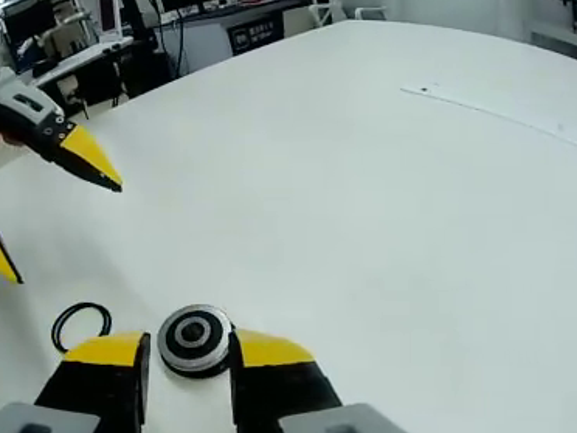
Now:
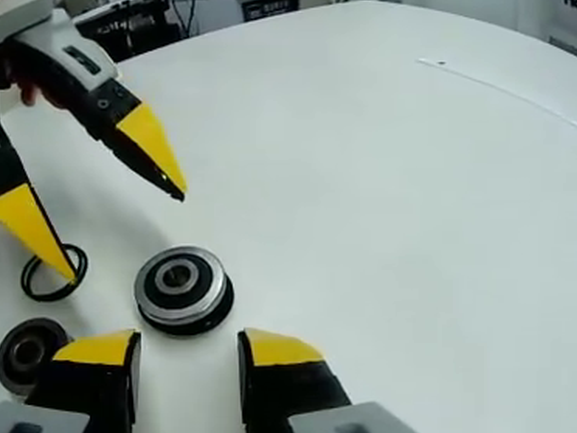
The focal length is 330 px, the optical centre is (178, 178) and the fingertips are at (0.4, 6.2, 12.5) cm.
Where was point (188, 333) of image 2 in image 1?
[202, 377]
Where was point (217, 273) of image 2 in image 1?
[225, 325]
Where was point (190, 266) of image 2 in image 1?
[203, 322]
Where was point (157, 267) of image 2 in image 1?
[176, 324]
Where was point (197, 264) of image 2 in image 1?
[209, 320]
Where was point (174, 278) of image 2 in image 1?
[191, 334]
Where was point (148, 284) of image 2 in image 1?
[168, 338]
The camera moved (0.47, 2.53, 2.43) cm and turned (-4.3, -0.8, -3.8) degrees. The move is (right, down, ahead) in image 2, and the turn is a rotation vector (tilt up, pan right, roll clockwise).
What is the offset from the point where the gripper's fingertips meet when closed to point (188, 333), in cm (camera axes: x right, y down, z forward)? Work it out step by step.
Match in image 1: (202, 377)
Lens distortion: too large to triangulate
Estimated depth: about 13.3 cm
Right of the camera: about 0.4 cm
Down from the camera: about 6.8 cm
Offset = (right, down, depth) - fingertips = (0.4, 6.8, 13.3) - (0.4, 6.2, 12.5) = (0.0, 0.6, 0.8) cm
Between the fingers? maybe
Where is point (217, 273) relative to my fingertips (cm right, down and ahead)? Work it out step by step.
Match in image 1: (225, 325)
Lens distortion: too large to triangulate
Estimated depth: about 14.0 cm
Right of the camera: about 1.7 cm
Down from the camera: about 4.2 cm
Offset = (right, down, depth) - fingertips = (1.7, 4.2, 14.0) - (0.4, 6.2, 12.5) = (1.3, -2.0, 1.5) cm
Between the fingers? no
